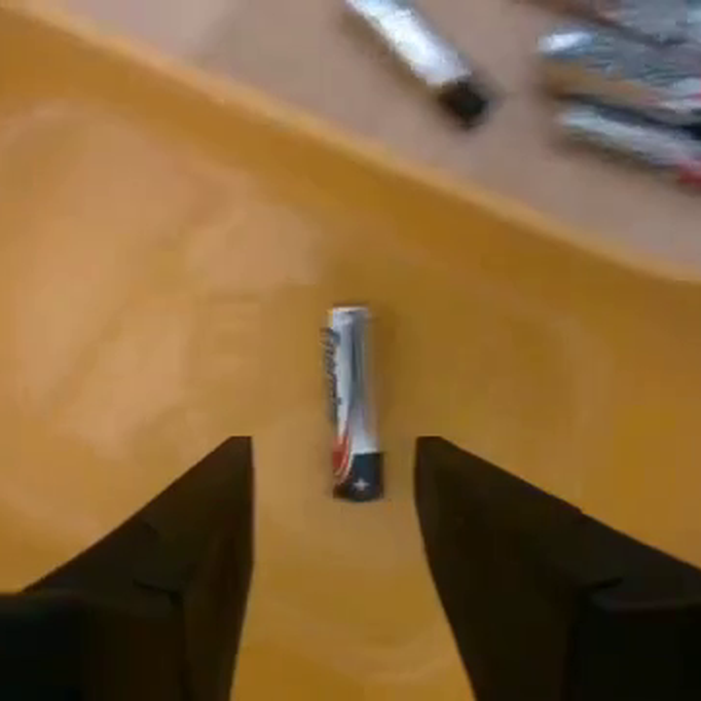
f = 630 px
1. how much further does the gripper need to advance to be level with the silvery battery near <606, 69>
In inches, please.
2.4 inches
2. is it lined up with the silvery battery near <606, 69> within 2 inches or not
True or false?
false
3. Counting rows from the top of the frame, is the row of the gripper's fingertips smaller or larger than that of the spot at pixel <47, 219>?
larger
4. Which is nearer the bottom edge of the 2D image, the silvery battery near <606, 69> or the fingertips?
the fingertips
